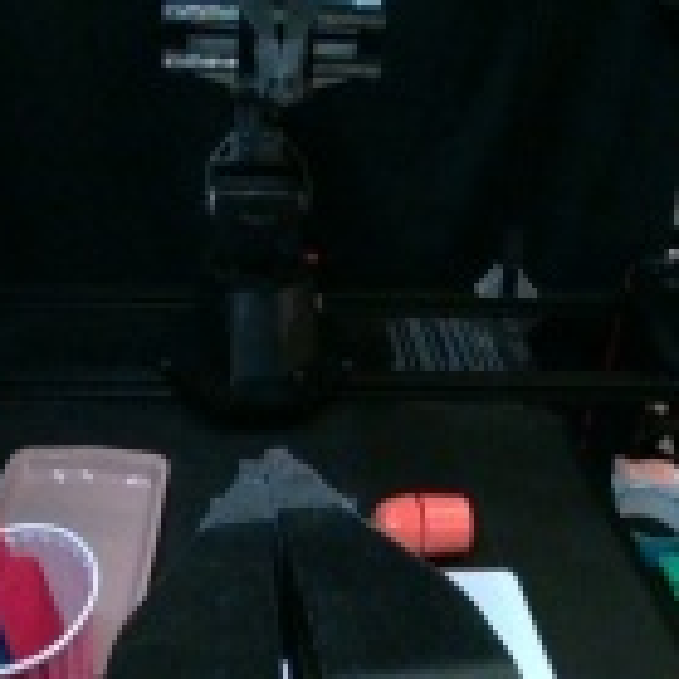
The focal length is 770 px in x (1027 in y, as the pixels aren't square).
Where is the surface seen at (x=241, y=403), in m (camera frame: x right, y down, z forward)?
(-0.085, 0.041, 0.655)

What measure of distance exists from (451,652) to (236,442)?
0.559m

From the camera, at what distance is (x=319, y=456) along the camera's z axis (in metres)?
0.627

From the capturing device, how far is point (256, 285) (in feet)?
2.092

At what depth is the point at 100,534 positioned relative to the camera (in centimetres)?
54.8

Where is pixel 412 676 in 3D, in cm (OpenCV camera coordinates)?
(0.7, 2.5, 7.7)

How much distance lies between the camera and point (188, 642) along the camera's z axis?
0.271 ft

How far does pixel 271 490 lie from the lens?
0.133m

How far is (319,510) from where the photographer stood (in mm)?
120

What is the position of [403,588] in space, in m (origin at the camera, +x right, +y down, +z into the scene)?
(0.008, 0.023, 0.094)

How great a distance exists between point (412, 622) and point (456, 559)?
0.472 meters

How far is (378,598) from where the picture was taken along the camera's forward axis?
9.2 cm

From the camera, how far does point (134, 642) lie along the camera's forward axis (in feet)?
0.275

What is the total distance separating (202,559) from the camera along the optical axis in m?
0.101
